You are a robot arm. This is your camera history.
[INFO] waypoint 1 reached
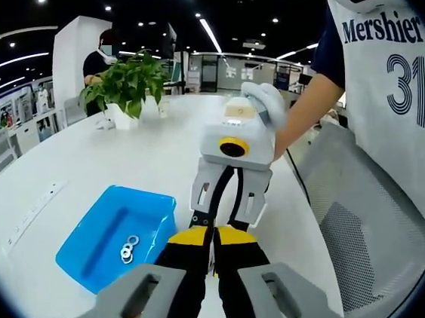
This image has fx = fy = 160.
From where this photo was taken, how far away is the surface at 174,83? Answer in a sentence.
The camera sees the surface at 174,83 at a depth of 165.9 centimetres.

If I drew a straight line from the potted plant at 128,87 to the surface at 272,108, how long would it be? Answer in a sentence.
The real-world distance between the potted plant at 128,87 and the surface at 272,108 is approximately 56.3 centimetres.

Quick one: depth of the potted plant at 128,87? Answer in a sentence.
The z-distance from the camera to the potted plant at 128,87 is 49.5 centimetres.

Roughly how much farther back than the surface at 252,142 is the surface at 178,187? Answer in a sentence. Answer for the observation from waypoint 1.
From the camera, the surface at 178,187 is more distant than the surface at 252,142 by 19.0 centimetres.

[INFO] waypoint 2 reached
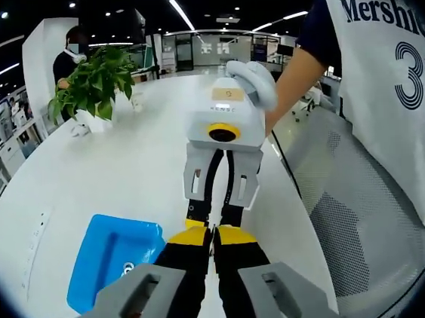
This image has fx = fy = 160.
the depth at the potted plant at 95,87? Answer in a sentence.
The camera is separated from the potted plant at 95,87 by 35.5 centimetres.

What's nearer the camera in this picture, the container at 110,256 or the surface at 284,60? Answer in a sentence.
Between the container at 110,256 and the surface at 284,60, the lens is nearest to the container at 110,256.

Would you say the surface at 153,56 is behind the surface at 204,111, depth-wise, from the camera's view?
Yes.

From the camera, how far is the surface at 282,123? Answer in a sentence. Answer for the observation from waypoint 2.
The z-distance from the camera to the surface at 282,123 is 224.2 centimetres.

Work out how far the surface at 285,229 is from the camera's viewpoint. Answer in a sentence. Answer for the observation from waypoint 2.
The surface at 285,229 lies at roughly 22.8 centimetres from the camera.

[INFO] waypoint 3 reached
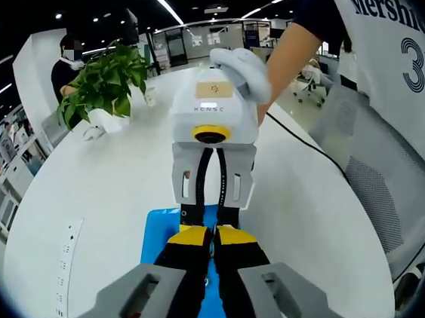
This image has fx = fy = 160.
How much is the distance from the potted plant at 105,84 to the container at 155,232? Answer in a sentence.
The distance separating the potted plant at 105,84 and the container at 155,232 is roughly 46.7 centimetres.

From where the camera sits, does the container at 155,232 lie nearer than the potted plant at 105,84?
Yes.

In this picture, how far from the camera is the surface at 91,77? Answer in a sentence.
The distance between the lens and the surface at 91,77 is 36.6 centimetres.

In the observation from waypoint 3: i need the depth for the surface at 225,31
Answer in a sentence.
The surface at 225,31 is at a depth of 452.5 centimetres.

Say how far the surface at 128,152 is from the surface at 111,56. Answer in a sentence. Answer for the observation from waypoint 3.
Measured point to point, the surface at 128,152 and the surface at 111,56 are 37.7 centimetres apart.

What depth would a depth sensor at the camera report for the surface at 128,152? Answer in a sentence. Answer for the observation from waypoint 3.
The surface at 128,152 sits 42.4 centimetres from the camera.

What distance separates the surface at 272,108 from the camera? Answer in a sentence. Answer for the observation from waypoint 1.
From where the picture was taken, the surface at 272,108 is about 13.5 centimetres away.

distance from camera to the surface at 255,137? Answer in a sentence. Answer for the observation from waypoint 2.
The range from the camera to the surface at 255,137 is 13.7 centimetres.

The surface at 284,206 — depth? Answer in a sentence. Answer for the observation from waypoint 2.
Measured from the camera, the surface at 284,206 is 26.7 centimetres away.

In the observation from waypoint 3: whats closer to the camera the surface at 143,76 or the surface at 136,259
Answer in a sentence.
Of the two, the surface at 143,76 and the surface at 136,259, the one nearest the camera is the surface at 136,259.

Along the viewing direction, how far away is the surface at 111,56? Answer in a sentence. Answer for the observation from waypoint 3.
The surface at 111,56 sits 40.6 centimetres from the camera.

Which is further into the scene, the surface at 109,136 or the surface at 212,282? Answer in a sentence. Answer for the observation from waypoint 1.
Depth comparison of the surface at 109,136 and the surface at 212,282: the farther is the surface at 109,136.

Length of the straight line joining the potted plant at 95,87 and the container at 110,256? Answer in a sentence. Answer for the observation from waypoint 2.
Measured point to point, the potted plant at 95,87 and the container at 110,256 are 46.2 centimetres apart.

